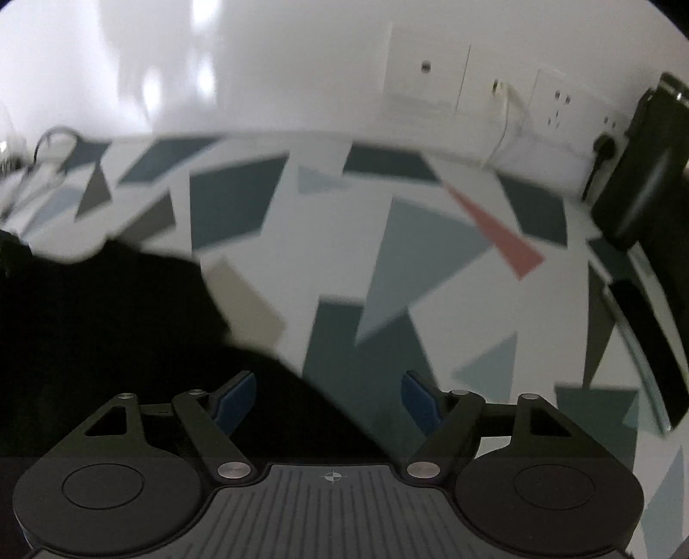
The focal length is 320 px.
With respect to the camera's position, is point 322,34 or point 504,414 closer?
point 504,414

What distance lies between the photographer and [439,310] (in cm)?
21.8

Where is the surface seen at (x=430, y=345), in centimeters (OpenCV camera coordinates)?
(6.7, 3.0, 20.2)

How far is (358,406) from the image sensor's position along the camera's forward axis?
0.580 feet

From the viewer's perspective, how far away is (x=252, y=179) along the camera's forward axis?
297 millimetres

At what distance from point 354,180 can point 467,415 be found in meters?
0.269

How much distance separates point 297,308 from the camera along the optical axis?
0.214 metres

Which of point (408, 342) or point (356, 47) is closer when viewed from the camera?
point (408, 342)

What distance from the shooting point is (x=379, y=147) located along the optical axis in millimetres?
347

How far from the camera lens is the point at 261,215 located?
266 millimetres

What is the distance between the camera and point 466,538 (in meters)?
0.036

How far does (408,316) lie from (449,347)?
3.5 centimetres

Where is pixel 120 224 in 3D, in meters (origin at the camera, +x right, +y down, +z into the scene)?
(-0.200, -0.073, 0.258)

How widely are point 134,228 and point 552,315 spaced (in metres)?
0.376

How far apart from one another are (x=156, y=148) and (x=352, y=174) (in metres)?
0.262

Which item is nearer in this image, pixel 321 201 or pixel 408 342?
pixel 408 342

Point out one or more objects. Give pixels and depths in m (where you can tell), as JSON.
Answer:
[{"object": "wall sockets", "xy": [560, 105], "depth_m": 0.252}, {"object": "black flask", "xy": [647, 172]}, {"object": "dark phone", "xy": [647, 336]}]

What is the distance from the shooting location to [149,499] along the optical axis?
43 millimetres
